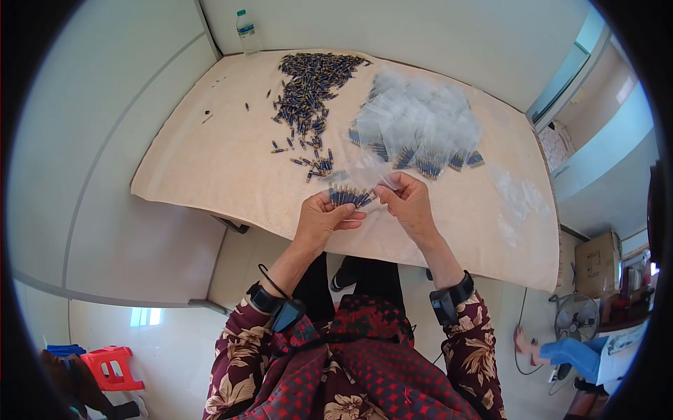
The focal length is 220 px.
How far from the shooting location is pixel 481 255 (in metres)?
0.382

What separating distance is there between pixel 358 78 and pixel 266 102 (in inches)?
11.39

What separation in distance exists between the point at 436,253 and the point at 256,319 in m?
0.305

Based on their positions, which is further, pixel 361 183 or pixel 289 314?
pixel 361 183

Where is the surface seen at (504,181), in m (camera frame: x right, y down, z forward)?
(0.446, -0.088, 0.442)

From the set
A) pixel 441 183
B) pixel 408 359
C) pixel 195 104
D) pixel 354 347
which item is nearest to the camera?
pixel 408 359

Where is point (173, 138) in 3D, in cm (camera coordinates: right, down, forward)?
(-51.0, -23.7, 50.1)

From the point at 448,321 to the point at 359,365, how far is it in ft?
0.525

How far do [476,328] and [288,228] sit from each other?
396mm

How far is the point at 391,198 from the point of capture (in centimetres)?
32.3

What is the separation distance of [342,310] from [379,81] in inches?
25.60

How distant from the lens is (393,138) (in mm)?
462

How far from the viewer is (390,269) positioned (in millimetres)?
674

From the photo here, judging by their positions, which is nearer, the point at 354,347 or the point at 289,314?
the point at 289,314

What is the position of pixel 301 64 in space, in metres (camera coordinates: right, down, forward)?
(-0.116, -0.498, 0.582)

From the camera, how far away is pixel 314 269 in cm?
62.4

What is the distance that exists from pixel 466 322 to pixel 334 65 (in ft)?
2.473

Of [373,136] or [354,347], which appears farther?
[373,136]

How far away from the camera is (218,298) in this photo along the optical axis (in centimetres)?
104.6

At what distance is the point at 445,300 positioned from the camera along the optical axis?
276 mm

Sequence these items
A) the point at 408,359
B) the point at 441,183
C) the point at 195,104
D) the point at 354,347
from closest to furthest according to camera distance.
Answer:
the point at 408,359, the point at 354,347, the point at 441,183, the point at 195,104

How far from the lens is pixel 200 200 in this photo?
427 mm

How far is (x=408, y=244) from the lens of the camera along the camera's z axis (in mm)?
397
